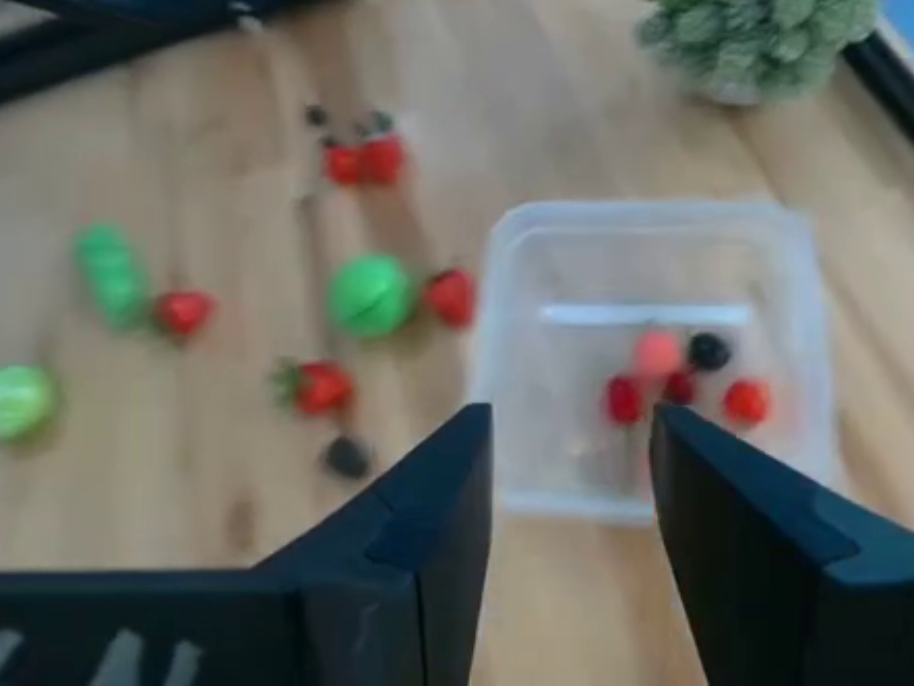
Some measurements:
Q: If the strawberry near (451, 292) tows the dark berry near (708, 348) behind it, which way is the pair heading in the image, left or right?
A: Left
Q: On a centred gripper, which side is a bumper pad against the dark berry near (708, 348) least needed, right or left?
A: Left
Q: Setting something down next to the pink ball near (658, 352) but not between the strawberry near (451, 292) and the pink ball near (658, 352), which side of the pink ball near (658, 352) should it go, right or left?
A: Right
